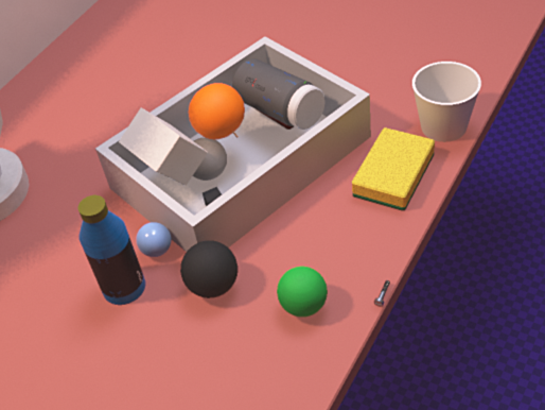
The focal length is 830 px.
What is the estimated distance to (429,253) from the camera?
184.2 cm

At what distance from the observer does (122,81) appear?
1.275 meters

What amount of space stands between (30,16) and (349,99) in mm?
551

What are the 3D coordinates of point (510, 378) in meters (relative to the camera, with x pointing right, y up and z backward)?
(0.459, -0.335, -1.615)

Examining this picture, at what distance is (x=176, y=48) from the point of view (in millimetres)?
1317

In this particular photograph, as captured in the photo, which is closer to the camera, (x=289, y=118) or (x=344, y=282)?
(x=344, y=282)

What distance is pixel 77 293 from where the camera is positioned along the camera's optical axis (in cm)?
100.3

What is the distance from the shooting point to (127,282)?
95.9cm

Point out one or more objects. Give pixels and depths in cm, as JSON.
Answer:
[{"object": "cup", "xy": [445, 89], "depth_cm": 112.3}, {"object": "ball", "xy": [301, 291], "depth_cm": 90.5}, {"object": "jar", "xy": [279, 94], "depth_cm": 107.2}, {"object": "bottle", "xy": [109, 252], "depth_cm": 91.4}]

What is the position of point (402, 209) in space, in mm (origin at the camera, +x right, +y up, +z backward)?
(161, -6, -1032)

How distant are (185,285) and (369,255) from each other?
222 mm

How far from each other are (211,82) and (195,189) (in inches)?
6.08

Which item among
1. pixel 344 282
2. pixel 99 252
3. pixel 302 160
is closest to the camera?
pixel 99 252

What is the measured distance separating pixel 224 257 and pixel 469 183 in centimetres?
115.8

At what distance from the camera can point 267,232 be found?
1.036 metres

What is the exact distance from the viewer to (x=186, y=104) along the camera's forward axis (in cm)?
112.4

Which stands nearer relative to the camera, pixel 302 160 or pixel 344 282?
pixel 344 282

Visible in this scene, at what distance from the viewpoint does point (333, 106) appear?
113.6 cm
